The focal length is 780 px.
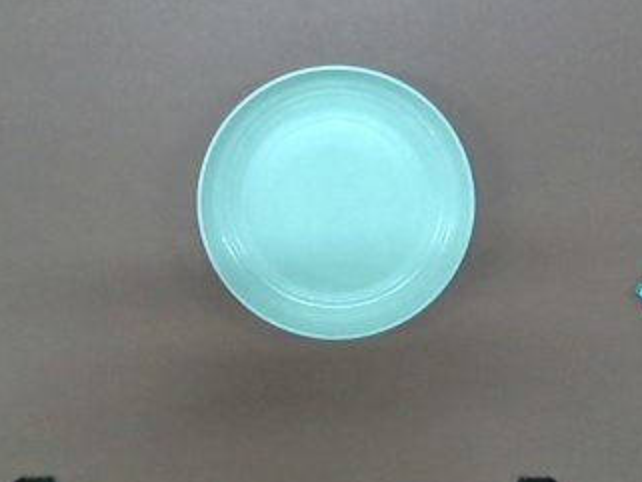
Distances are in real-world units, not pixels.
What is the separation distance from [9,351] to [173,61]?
256 mm

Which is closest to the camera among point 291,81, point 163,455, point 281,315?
point 291,81

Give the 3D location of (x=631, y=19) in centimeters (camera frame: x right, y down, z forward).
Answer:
(22.6, -16.2, 55.0)

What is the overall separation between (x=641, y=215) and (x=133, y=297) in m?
0.389

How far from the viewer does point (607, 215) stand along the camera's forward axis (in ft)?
1.898

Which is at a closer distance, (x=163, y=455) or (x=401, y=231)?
(x=401, y=231)

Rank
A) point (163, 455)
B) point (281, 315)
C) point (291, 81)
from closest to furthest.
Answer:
point (291, 81)
point (281, 315)
point (163, 455)

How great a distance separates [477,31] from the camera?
21.74 inches

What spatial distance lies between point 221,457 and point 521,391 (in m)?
0.240

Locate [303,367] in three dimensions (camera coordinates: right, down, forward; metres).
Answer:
(-0.014, 0.096, 0.604)

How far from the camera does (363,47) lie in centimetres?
55.5

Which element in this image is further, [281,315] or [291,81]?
[281,315]

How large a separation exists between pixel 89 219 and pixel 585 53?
0.386 meters

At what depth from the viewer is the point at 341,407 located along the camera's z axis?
0.610m

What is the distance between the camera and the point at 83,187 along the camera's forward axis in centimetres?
57.7

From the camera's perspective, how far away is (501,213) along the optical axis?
57.9cm

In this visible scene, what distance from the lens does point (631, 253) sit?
1.917ft

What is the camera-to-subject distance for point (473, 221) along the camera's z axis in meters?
0.551

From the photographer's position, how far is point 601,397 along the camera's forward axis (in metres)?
0.607

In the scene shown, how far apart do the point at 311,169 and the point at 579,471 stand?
0.321 m

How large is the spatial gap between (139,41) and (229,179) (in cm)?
11.9

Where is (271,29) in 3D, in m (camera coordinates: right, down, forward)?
(-0.036, -0.153, 0.553)
